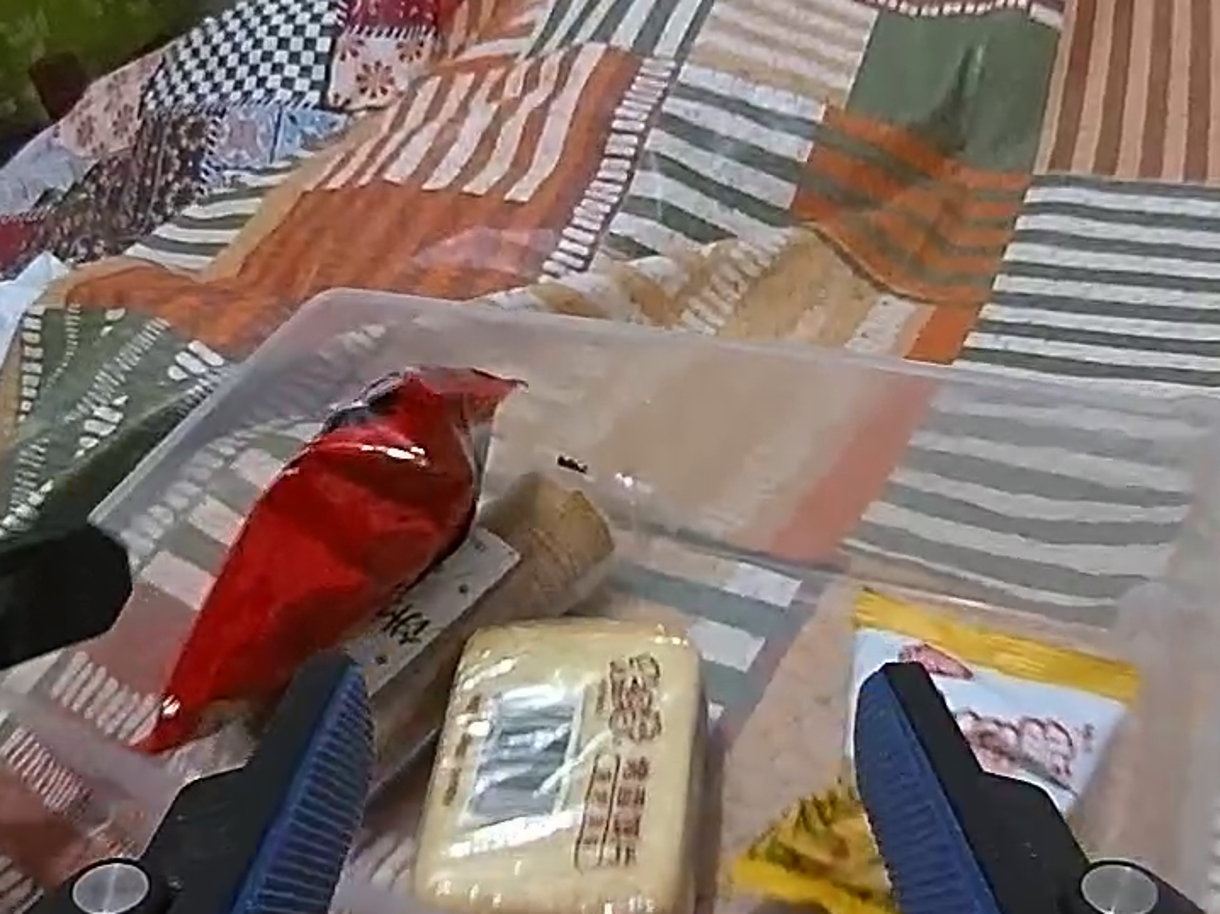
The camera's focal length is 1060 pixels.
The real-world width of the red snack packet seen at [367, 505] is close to 35 millimetres.
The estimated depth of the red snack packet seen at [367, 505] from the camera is 213 millimetres.
